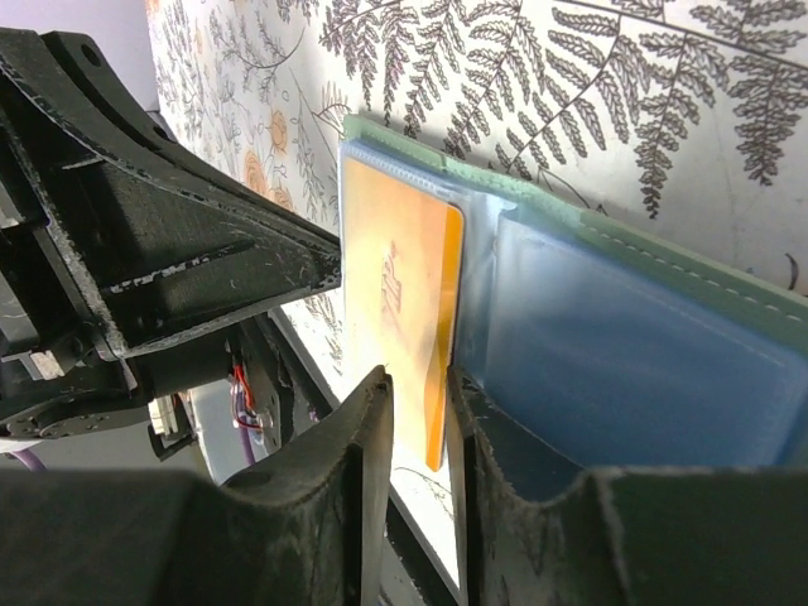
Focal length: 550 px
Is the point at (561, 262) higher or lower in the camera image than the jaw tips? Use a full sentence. In the camera image, the point at (561, 262) appears higher than the jaw tips.
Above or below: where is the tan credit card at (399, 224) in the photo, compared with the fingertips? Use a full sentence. The tan credit card at (399, 224) appears above the fingertips in the photo.
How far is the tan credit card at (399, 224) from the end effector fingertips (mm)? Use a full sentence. The tan credit card at (399, 224) is located 42 millimeters from the end effector's fingertips.
